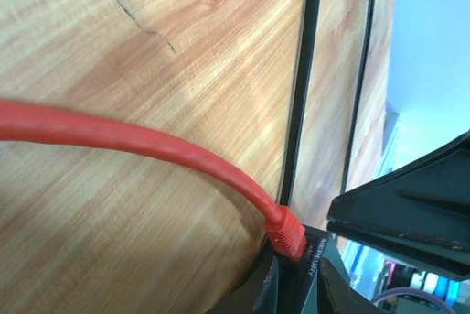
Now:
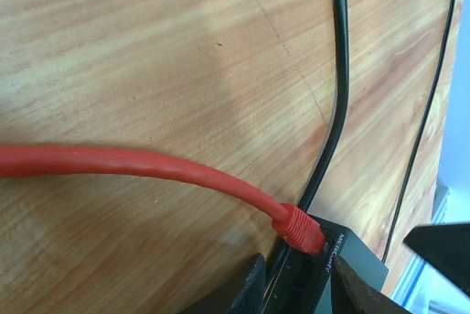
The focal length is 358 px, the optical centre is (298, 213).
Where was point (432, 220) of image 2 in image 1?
[384, 154]
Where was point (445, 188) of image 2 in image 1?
[395, 114]
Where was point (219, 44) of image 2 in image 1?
out of view
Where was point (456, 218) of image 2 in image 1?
[409, 147]
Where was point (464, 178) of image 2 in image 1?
[416, 101]
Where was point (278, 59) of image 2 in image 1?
out of view
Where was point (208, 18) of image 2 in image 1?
out of view
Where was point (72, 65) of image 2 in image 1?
out of view
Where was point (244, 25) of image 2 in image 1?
out of view
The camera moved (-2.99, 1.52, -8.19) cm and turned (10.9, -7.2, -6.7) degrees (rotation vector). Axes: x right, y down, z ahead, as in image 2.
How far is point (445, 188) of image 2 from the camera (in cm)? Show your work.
Same point in image 1: (395, 114)
Lens distortion: small
Without the rotation = (395, 114) rotated by (-10.9, 7.2, 6.7) degrees = (449, 196)
Parallax in y = 196 - 188 = 8 px, too small to triangulate
Estimated depth ~ 50.4 cm
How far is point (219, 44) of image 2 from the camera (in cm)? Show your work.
Same point in image 1: out of view, so can't triangulate
Estimated depth ~ 10.2 cm
